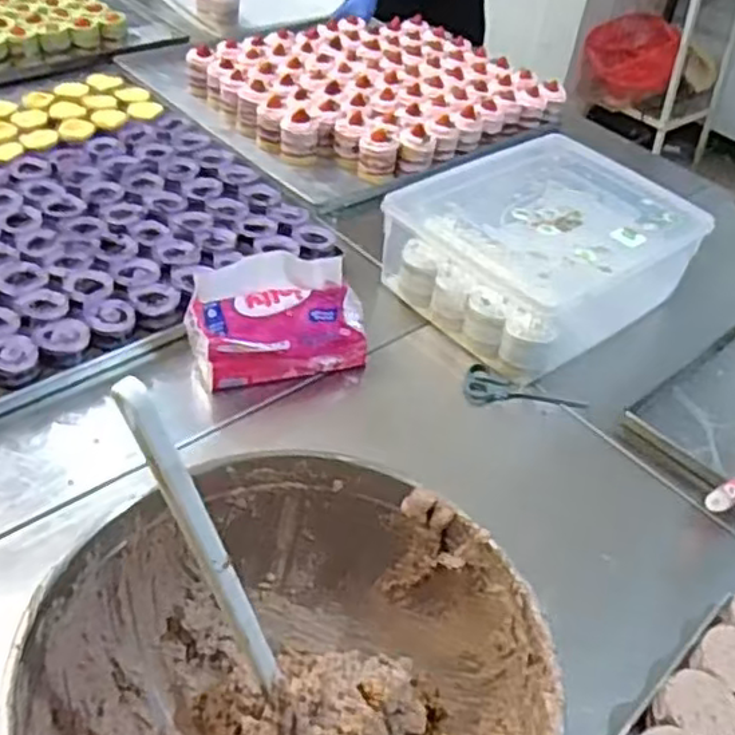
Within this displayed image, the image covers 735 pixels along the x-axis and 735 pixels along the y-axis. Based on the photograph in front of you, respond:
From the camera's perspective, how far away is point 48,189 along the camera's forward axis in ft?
3.585

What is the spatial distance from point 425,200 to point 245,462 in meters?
0.529

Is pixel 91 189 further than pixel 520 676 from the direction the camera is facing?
Yes

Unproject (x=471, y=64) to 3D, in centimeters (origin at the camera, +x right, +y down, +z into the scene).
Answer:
(19.3, -55.8, 148.1)

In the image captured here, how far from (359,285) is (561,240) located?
0.271m

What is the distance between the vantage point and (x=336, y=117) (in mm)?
1286

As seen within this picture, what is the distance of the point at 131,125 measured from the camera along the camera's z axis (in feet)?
4.054

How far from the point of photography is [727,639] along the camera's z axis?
0.660 meters

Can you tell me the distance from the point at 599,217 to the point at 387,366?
33.0 cm

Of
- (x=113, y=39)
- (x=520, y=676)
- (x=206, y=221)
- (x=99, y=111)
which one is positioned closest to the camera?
(x=520, y=676)

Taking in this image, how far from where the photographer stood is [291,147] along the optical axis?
4.220ft

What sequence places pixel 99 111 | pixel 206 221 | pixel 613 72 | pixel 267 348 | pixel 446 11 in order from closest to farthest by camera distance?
pixel 267 348 → pixel 206 221 → pixel 99 111 → pixel 446 11 → pixel 613 72

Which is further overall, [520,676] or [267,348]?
[267,348]

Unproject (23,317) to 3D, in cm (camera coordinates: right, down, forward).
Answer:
(-38.4, -5.5, 89.5)

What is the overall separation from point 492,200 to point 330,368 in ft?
1.005

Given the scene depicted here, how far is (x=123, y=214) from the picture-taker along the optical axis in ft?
3.495

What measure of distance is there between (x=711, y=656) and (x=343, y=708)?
0.312 metres

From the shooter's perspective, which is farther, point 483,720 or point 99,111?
point 99,111

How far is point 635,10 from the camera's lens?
251.9 cm

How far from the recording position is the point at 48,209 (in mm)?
1060

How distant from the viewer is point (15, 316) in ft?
2.953

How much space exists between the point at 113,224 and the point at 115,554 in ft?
1.918

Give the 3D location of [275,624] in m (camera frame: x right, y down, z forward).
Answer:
(-0.079, 0.219, 0.682)
